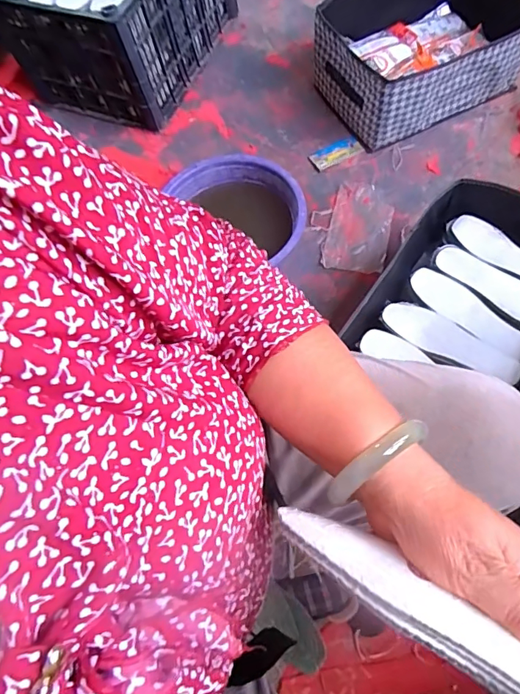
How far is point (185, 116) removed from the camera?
3.979ft

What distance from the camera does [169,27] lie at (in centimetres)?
113.2

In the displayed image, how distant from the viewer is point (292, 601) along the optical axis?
0.735m

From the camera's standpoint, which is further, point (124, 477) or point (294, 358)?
point (294, 358)

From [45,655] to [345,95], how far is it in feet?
3.723

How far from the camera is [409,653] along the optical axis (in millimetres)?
696

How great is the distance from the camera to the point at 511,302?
2.524 feet

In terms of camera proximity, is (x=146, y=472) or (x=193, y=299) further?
(x=193, y=299)

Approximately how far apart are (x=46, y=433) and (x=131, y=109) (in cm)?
117.7

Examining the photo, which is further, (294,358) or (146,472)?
(294,358)

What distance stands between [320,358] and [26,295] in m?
0.175

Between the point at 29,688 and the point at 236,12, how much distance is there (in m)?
1.576

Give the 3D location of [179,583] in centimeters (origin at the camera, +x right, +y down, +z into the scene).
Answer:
(-3.8, 11.7, 24.6)

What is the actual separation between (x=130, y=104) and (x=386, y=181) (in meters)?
0.648

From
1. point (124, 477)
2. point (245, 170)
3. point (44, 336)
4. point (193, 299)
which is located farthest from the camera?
point (245, 170)

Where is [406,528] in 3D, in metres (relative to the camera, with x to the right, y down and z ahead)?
(0.082, 0.099, 0.255)

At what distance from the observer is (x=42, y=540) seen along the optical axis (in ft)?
0.622

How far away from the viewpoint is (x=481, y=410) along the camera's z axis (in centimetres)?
36.9

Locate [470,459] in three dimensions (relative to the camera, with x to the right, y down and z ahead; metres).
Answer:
(0.167, 0.088, 0.358)

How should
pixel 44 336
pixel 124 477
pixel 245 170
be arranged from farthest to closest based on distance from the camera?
pixel 245 170
pixel 124 477
pixel 44 336

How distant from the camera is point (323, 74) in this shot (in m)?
1.108

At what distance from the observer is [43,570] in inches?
7.53

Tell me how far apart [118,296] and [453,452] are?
27.7 centimetres
